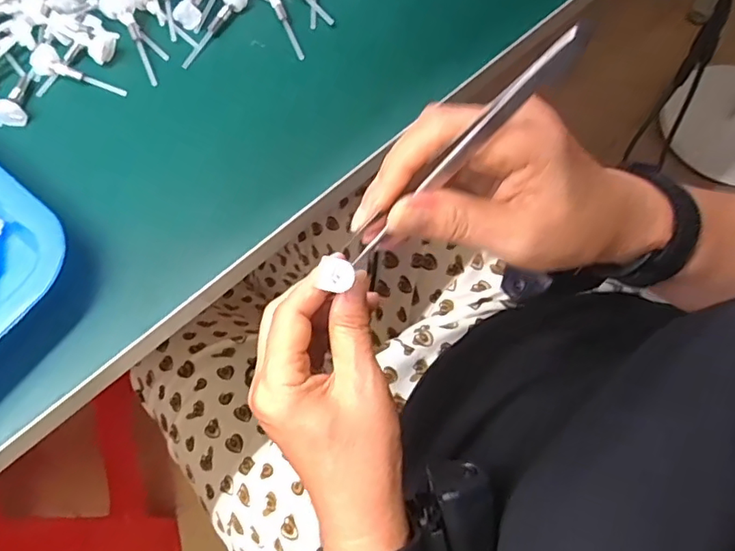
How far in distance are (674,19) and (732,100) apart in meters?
0.27

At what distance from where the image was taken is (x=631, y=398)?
306 mm

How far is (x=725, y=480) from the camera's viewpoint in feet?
0.80

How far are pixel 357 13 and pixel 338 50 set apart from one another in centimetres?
3.3

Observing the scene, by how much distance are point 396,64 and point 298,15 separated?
8.1cm

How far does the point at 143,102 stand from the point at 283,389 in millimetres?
225

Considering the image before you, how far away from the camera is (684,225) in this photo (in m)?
0.28

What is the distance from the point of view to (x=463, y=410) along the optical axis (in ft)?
1.26

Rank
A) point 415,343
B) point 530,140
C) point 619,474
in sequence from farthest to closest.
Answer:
point 415,343 → point 619,474 → point 530,140

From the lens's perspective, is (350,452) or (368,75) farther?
(368,75)

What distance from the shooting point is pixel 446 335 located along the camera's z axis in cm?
48.5

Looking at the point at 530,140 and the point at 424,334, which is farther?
the point at 424,334

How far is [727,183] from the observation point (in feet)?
3.61

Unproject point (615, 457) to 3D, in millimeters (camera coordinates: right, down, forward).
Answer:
(127, 94, 284)

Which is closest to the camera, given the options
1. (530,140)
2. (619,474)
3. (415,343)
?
(530,140)

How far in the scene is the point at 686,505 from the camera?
24.6 centimetres

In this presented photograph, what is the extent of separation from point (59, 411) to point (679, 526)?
303mm

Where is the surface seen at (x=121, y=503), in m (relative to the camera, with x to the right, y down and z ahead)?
(-0.374, 0.346, 0.790)

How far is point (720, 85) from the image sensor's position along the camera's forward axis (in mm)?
1117

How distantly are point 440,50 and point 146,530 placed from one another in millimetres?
841

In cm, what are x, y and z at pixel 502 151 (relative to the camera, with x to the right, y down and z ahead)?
(5.4, -5.0, 22.1)

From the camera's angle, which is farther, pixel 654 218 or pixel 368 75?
pixel 368 75

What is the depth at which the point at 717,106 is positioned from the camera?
1.12 m
